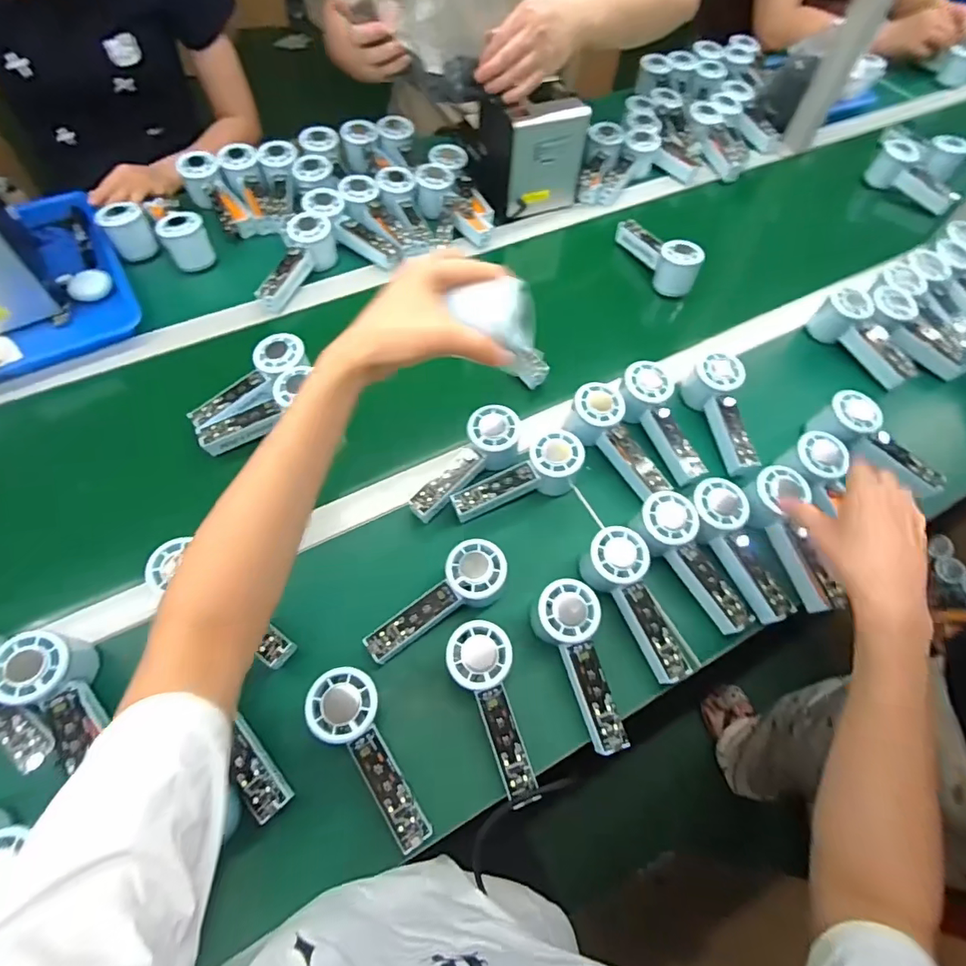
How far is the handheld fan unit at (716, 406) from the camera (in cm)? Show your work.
Edge pixels: (712, 353), (733, 478)
Real size ~ 15.3 cm
Size in the image = sqrt((733 - 712)**2 + (478 - 353)**2) = 127 px
Focal length ~ 510 px
Depth = focal length * real size / size in the image = 510 * 15.3 / 127 = 61.4 cm
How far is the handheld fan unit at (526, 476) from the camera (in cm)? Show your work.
Edge pixels: (460, 522), (580, 441)
Real size ~ 16.0 cm
Size in the image = sqrt((580 - 460)**2 + (522 - 441)**2) = 145 px
Depth = focal length * real size / size in the image = 510 * 16.0 / 145 = 56.3 cm
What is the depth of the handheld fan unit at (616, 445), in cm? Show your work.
Edge pixels: (574, 394), (673, 489)
Real size ~ 15.7 cm
Size in the image = sqrt((673 - 574)**2 + (489 - 394)**2) = 137 px
Depth = focal length * real size / size in the image = 510 * 15.7 / 137 = 58.4 cm
